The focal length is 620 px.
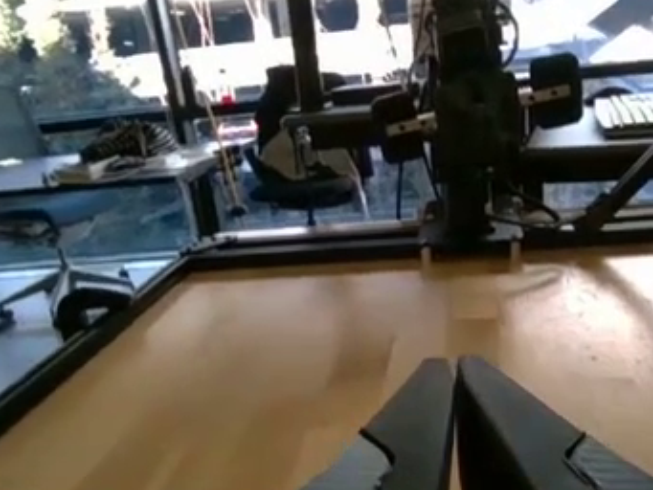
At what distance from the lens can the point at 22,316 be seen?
321.8cm

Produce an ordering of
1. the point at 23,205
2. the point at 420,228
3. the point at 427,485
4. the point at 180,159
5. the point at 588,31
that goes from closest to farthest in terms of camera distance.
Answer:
1. the point at 427,485
2. the point at 420,228
3. the point at 180,159
4. the point at 588,31
5. the point at 23,205

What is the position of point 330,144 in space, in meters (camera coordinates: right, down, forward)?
(0.010, -0.181, 1.140)

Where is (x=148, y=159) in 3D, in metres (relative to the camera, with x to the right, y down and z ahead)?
(-0.603, -0.290, 2.229)

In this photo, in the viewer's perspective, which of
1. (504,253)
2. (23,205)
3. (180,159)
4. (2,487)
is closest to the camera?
(2,487)

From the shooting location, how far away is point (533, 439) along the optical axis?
0.07 metres

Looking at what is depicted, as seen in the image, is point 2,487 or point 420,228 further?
point 420,228

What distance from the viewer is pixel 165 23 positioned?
325.7 centimetres

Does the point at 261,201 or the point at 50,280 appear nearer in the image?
the point at 261,201

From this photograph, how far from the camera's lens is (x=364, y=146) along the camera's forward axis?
1127 millimetres

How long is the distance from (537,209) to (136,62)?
296.9 centimetres

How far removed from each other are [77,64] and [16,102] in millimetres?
353

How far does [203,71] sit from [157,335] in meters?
2.89

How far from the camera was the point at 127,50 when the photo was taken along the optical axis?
3336 millimetres

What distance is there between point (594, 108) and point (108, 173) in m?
1.53

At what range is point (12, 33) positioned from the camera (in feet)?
11.11

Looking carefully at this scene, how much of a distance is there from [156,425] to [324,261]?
355 mm

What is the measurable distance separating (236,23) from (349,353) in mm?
2957

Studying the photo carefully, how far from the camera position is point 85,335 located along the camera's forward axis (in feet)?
2.05

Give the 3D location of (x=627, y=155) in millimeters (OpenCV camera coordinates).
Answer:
(466, -139, 921)

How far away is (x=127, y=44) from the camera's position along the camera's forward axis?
332.7 centimetres

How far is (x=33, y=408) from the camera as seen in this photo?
530 mm

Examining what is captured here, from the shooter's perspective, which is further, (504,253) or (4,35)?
(4,35)
